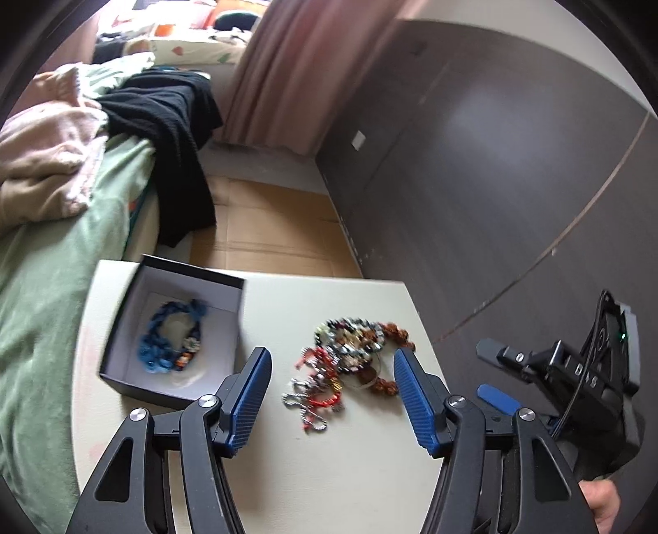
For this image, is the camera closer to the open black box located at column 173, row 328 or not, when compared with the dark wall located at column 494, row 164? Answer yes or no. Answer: yes
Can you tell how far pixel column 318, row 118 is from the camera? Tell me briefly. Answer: 125.0 cm, roughly.
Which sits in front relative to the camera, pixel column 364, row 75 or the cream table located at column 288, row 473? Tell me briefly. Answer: The cream table located at column 288, row 473.
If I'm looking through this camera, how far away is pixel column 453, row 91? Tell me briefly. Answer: Roughly 62.3 cm from the viewpoint.
